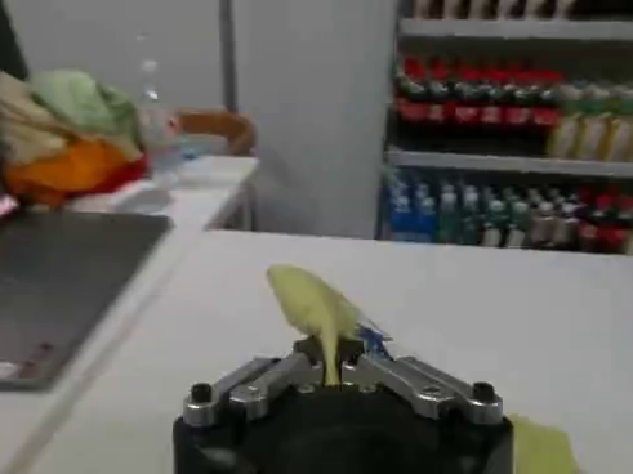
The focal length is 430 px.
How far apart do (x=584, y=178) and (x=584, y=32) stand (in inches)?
20.00

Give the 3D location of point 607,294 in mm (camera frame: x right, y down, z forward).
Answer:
(352, 70, 522)

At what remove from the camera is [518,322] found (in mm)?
469

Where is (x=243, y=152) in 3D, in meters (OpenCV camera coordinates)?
(-0.236, -0.269, 1.351)

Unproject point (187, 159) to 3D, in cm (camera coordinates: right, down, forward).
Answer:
(-30.5, -18.4, 99.4)

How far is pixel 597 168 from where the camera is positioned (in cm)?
123.7

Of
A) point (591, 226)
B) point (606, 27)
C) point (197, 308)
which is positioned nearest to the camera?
point (197, 308)

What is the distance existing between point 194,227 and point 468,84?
94.1 centimetres

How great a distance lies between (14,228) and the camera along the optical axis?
62.4cm

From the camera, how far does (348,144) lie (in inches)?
73.72

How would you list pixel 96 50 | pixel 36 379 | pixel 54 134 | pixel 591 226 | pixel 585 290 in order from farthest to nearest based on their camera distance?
pixel 96 50 → pixel 591 226 → pixel 54 134 → pixel 585 290 → pixel 36 379

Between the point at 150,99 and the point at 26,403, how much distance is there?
0.557m

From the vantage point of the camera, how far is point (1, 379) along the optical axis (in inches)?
14.20

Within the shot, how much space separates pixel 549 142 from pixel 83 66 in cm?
188.3

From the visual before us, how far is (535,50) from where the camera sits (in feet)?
4.808

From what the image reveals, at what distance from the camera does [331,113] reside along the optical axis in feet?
5.982

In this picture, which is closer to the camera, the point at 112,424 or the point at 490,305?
the point at 112,424

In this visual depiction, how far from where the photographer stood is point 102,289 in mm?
491

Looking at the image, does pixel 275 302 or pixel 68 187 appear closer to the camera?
pixel 275 302

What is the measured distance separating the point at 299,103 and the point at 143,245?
1377 mm

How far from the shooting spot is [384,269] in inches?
22.18

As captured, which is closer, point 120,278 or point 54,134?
point 120,278

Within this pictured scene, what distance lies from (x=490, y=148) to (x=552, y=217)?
0.961 feet
